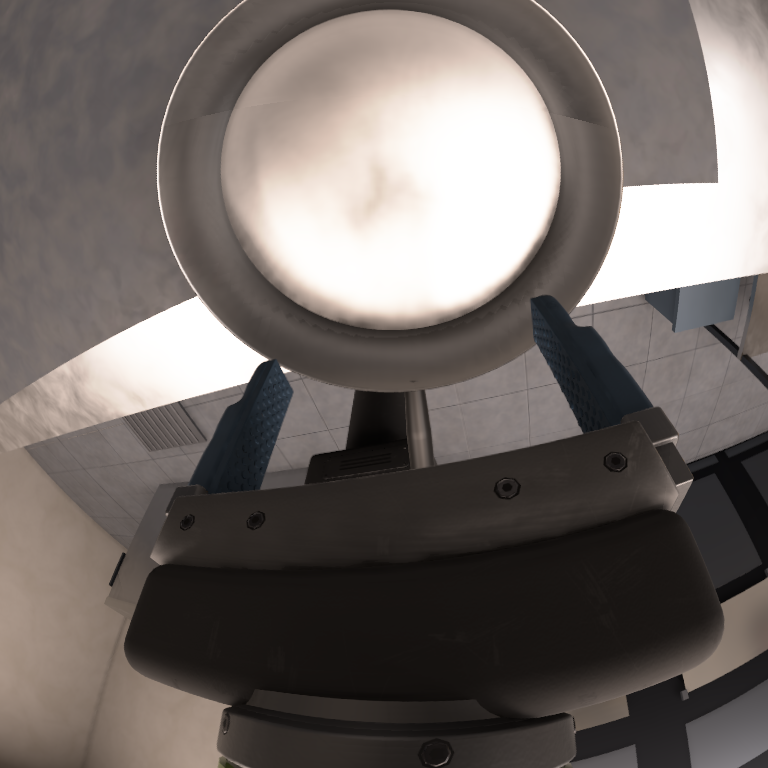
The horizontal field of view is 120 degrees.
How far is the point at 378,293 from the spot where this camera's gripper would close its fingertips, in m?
0.141

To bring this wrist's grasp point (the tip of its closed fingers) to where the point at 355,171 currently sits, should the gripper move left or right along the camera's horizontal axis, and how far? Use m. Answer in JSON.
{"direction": "left", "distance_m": 0.028}

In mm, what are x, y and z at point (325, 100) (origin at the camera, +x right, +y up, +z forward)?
(-39, 191, 195)

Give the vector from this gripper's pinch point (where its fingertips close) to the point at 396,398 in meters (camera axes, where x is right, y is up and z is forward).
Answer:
(0.017, -0.045, 0.592)

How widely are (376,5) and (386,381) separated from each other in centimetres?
26.7

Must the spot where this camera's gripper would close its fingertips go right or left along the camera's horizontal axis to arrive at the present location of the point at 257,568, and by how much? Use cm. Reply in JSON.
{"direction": "left", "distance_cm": 3.2}

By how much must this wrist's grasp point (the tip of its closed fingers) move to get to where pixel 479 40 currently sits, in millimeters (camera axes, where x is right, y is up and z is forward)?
(55, 212, 9)

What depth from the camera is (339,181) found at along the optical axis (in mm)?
231

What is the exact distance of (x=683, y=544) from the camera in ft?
0.127

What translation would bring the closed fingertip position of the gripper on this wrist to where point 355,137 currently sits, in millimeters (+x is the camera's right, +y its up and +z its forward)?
(-27, 152, 57)

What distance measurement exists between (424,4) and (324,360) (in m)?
0.263

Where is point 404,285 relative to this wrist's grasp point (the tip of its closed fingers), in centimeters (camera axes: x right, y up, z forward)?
(0.8, 6.1, 12.4)

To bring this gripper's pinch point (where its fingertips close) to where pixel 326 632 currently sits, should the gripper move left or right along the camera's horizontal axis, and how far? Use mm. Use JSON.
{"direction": "left", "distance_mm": 17}

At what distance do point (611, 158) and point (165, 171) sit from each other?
0.267m

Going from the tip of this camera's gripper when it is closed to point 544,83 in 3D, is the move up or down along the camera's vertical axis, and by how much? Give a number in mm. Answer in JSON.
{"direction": "up", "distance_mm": 181}

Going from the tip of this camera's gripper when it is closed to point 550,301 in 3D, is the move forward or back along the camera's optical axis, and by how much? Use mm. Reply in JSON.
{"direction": "back", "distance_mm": 25}

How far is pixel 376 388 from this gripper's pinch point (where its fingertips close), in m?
0.105

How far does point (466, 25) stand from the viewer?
0.508ft

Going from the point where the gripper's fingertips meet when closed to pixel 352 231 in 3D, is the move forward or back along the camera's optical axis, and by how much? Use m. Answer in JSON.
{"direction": "forward", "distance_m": 0.099}

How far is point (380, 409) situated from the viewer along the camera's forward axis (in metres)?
0.718
